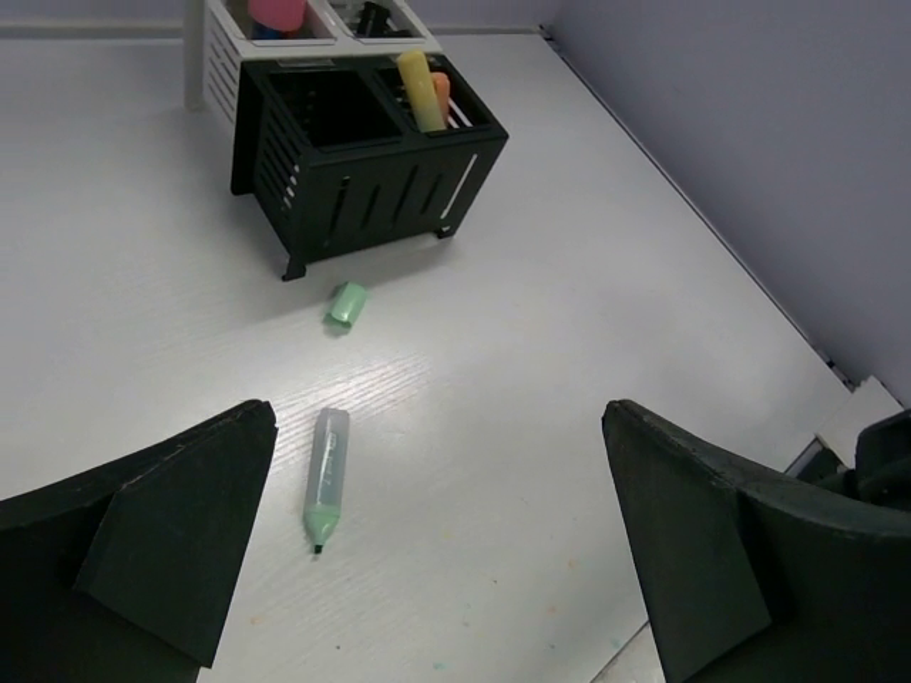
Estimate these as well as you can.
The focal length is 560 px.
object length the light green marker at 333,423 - 105 mm
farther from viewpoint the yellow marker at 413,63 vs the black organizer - The yellow marker
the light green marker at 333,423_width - 24 mm
